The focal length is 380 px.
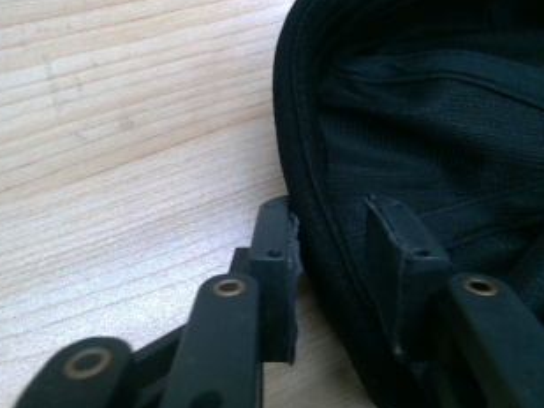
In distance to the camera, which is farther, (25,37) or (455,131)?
(25,37)

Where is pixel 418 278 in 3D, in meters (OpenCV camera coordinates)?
(0.028, 0.014, 0.071)

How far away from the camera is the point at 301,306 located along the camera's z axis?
120 millimetres

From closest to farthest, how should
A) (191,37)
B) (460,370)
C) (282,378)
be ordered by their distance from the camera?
(460,370), (282,378), (191,37)

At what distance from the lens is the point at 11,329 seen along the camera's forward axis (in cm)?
11.1

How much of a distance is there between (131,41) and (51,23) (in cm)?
3.2

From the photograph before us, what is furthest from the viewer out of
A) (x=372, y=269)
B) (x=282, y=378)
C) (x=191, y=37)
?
(x=191, y=37)

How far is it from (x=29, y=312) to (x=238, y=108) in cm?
9.5

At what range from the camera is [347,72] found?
0.14 metres

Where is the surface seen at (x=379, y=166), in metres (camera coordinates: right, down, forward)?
(0.035, -0.012, 0.124)

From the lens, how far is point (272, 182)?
0.14m

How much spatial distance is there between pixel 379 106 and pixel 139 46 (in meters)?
0.10

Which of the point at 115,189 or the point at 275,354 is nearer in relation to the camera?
the point at 275,354

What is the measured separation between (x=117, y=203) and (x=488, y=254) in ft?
0.39

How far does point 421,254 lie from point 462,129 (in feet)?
0.20

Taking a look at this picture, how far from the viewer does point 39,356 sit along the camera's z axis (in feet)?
0.36

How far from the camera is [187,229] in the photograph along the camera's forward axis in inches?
4.96

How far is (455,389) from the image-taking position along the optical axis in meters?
0.07

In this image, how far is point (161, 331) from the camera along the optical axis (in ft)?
0.38

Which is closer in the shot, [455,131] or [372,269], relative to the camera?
[372,269]

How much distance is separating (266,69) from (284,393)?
0.12 m

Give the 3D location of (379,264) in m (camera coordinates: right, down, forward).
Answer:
(0.024, 0.014, 0.084)

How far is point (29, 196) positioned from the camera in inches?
5.00
